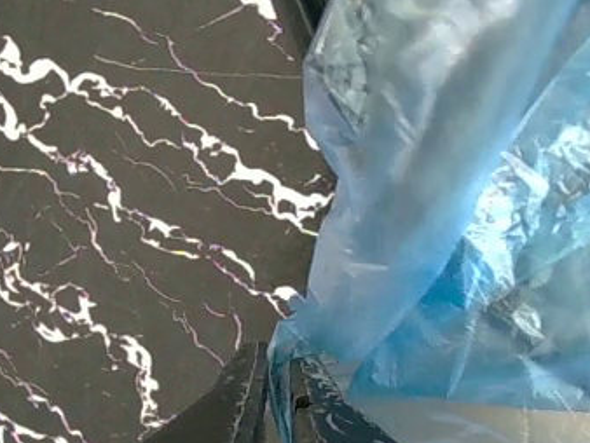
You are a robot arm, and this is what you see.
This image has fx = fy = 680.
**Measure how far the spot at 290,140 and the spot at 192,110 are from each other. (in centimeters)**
They're about 7 centimeters apart.

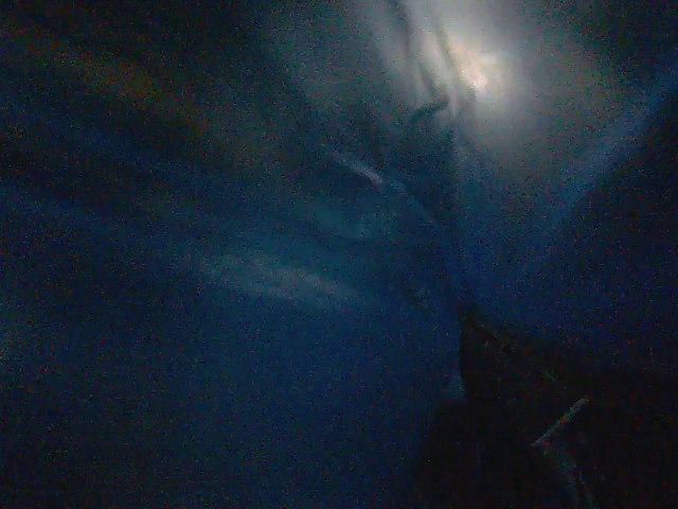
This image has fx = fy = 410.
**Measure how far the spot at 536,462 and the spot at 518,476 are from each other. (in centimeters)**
They're about 1 centimeter apart.

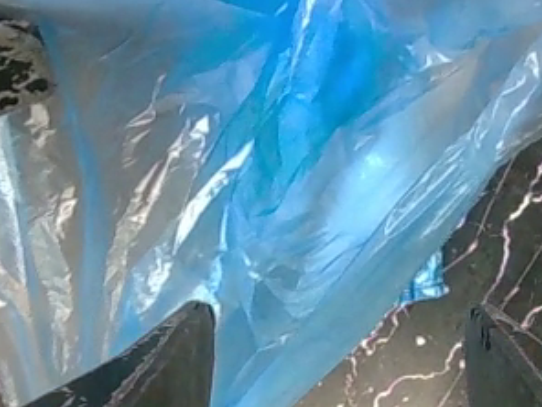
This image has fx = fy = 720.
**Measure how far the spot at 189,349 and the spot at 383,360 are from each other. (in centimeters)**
They're about 29 centimeters apart.

